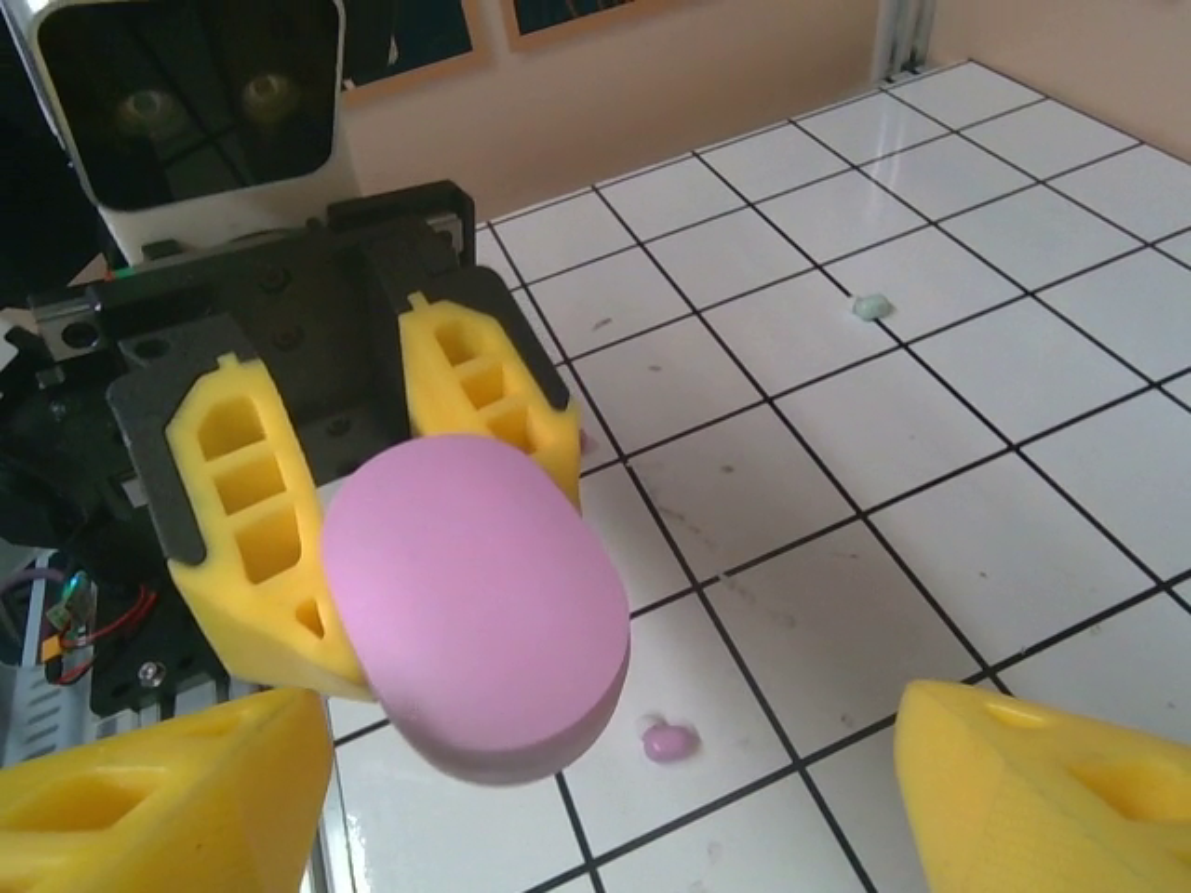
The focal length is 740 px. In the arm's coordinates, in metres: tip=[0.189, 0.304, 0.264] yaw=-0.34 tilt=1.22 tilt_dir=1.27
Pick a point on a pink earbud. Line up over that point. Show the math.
Pink earbud: at (669, 741)
Where the gripper would land: below the picture
Error right in the picture: about 0.000 m
Error up in the picture: about 0.092 m
Picture right, in the arm's axes = (cos(yaw), sin(yaw)) = (cos(-0.34), sin(-0.34)) = (0.943, -0.333)
Picture up, in the arm's axes = (-sin(yaw), cos(yaw)) = (0.333, 0.943)
Move = error right * picture right + error up * picture up = 0.000 * (0.943, -0.333) + 0.092 * (0.333, 0.943) = (0.031, 0.087) m
Target = tip + move = (0.189, 0.304) + (0.031, 0.087) = (0.220, 0.391) m
Length of the move = sqrt(0.031^2 + 0.087^2) = 0.092 m
Already lined up (within 0.02 m)? 0.092 >= 0.02, so no
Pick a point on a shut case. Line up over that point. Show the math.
Shut case: at (475, 622)
Where the gripper would land: below the picture
Error right in the picture: about -0.019 m
Error up in the picture: about 0.015 m
Picture right, in the arm's axes = (cos(yaw), sin(yaw)) = (cos(-0.34), sin(-0.34)) = (0.943, -0.333)
Picture up, in the arm's axes = (-sin(yaw), cos(yaw)) = (0.333, 0.943)
Move = error right * picture right + error up * picture up = -0.019 * (0.943, -0.333) + 0.015 * (0.333, 0.943) = (-0.013, 0.020) m
Target = tip + move = (0.189, 0.304) + (-0.013, 0.020) = (0.176, 0.324) m
Length of the move = sqrt((-0.013)^2 + 0.020^2) = 0.024 m
Already lined up (within 0.02 m)? 0.024 >= 0.02, so no
